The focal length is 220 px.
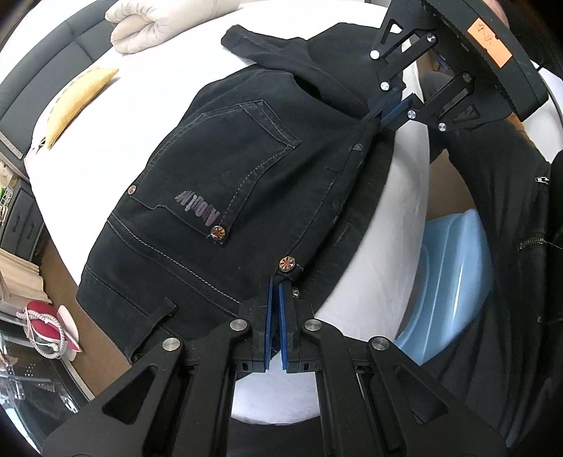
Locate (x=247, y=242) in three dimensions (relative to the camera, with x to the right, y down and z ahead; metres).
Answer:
(-0.023, 0.010, 0.178)

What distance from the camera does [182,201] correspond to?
0.19 m

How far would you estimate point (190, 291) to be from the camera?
16.2 cm

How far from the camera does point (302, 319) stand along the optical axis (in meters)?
0.09

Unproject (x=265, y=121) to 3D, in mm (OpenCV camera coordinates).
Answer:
(-11, -116, 213)

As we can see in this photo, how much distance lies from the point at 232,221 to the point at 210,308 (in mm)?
75

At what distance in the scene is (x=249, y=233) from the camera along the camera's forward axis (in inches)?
7.10

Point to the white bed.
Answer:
[141, 116]

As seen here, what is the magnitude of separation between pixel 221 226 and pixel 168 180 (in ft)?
0.27

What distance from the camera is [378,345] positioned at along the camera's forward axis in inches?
2.62

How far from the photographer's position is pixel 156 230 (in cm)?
17.9

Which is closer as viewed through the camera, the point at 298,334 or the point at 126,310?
the point at 298,334

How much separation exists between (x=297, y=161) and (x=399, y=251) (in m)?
0.13

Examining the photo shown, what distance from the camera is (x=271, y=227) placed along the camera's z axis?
0.586ft

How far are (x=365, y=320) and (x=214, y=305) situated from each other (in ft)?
0.39

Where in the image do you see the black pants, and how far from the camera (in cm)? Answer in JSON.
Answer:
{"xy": [225, 169], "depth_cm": 19.9}

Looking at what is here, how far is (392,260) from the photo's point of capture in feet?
0.54

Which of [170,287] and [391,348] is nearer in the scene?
[391,348]
